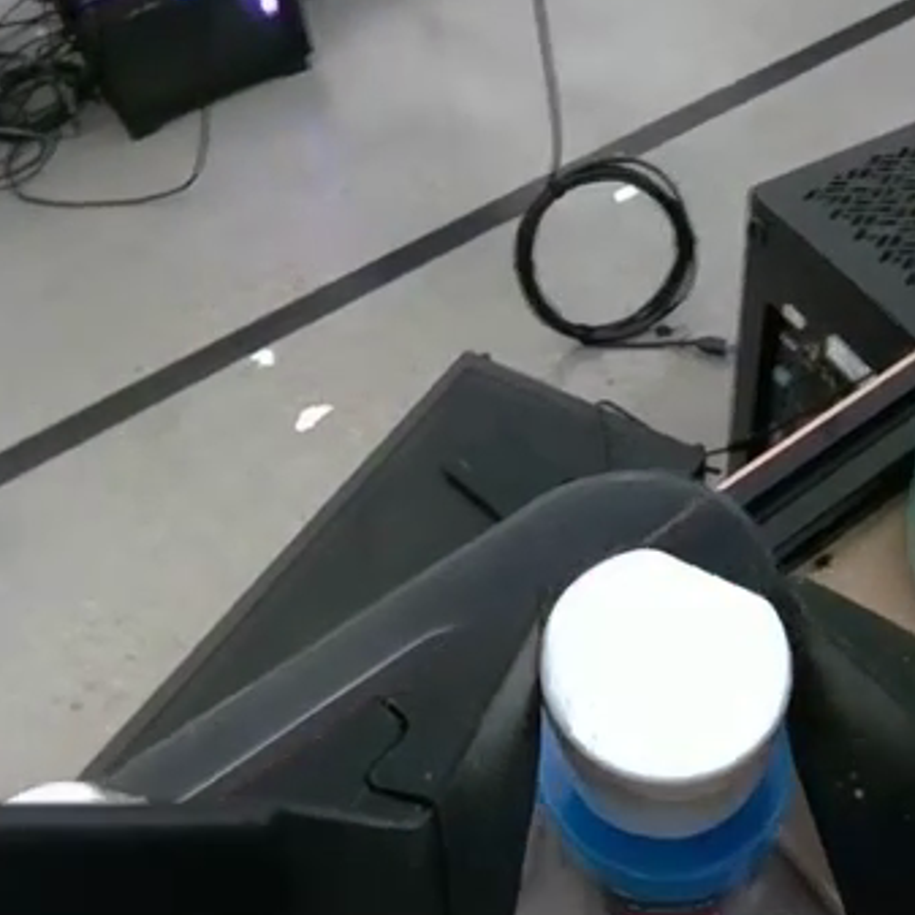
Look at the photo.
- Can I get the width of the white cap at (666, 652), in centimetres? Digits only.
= 2.5
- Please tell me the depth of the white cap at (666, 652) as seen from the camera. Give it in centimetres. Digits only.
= 9.5
